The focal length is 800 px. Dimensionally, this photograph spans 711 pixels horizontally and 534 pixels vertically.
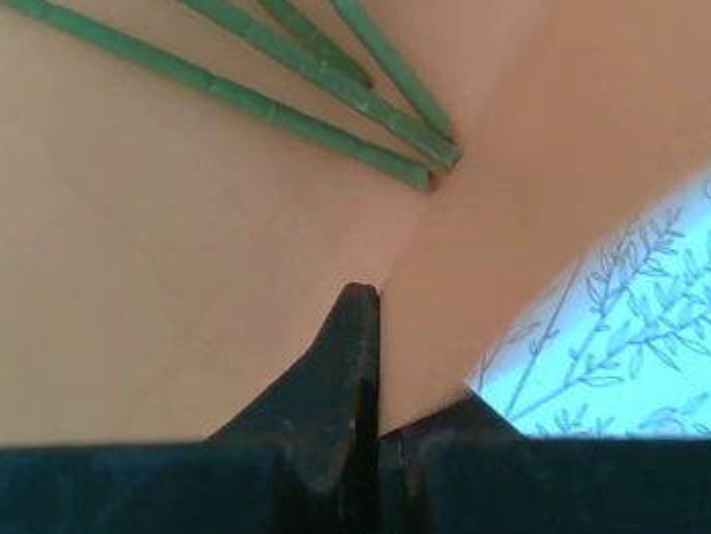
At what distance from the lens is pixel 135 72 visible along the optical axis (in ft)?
0.60

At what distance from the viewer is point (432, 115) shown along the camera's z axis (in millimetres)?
185

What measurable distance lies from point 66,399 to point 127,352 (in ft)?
0.06

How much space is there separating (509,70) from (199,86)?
0.07 metres

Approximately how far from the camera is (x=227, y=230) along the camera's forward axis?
186mm

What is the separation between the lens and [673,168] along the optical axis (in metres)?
0.19

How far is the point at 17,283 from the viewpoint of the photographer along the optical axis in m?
0.19

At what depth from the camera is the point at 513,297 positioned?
0.19 meters

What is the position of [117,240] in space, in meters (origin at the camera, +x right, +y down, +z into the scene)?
(-0.055, -0.006, 0.186)

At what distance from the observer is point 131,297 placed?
7.39 inches

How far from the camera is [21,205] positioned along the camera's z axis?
0.607ft

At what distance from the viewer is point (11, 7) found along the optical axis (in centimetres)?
18.1

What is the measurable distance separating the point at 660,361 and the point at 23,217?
0.16 metres

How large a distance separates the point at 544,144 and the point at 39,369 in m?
0.13

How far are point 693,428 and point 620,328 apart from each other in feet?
0.10

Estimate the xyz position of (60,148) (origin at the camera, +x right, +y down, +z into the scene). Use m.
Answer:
(-0.068, -0.027, 0.184)

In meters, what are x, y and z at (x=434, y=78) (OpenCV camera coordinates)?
(0.019, -0.044, 0.186)

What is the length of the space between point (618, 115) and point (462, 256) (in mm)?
50
